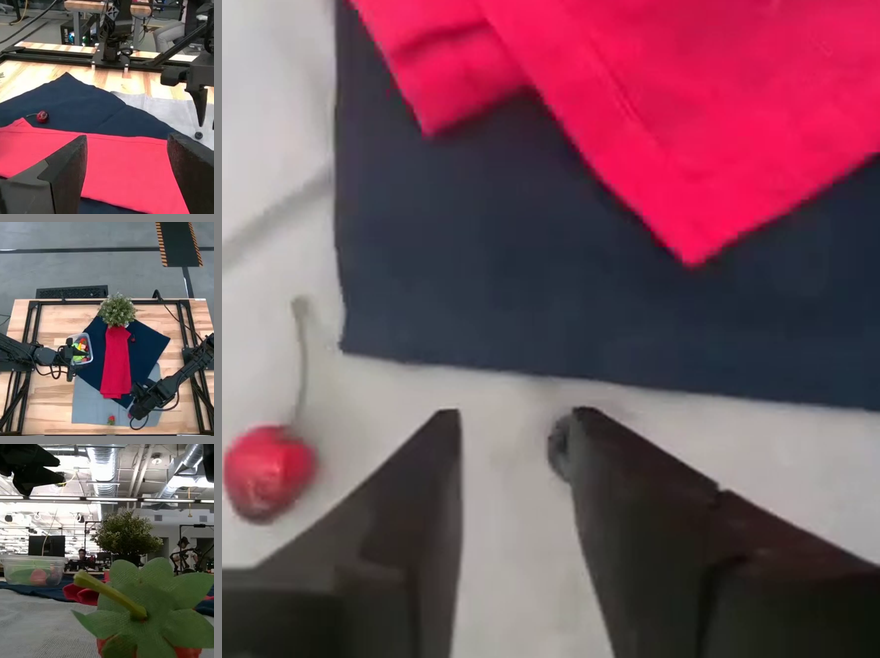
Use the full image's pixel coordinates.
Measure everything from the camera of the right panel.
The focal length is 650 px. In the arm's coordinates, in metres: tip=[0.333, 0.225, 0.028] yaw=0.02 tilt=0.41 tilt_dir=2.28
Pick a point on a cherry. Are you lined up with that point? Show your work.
Cherry: at (270, 469)
Spot straight below the gripper: (548, 398)
Offset right in the image: about -0.062 m
Offset up in the image: about -0.018 m
Image right, in the arm's axes = (cos(yaw), sin(yaw)) = (cos(0.02), sin(0.02)) = (1.000, 0.020)
Image up, in the arm's axes = (-sin(yaw), cos(yaw)) = (-0.020, 1.000)
Move = offset right * image right + offset up * image up = -0.062 * (1.000, 0.020) + (-0.018) * (-0.020, 1.000) = (-0.062, -0.019) m
Target = tip + move = (0.333, 0.225) + (-0.062, -0.019) = (0.271, 0.206) m
Distance to move = sqrt((-0.062)^2 + (-0.019)^2) = 0.065 m
Lined up (within 0.02 m)? 0.065 >= 0.02, so no
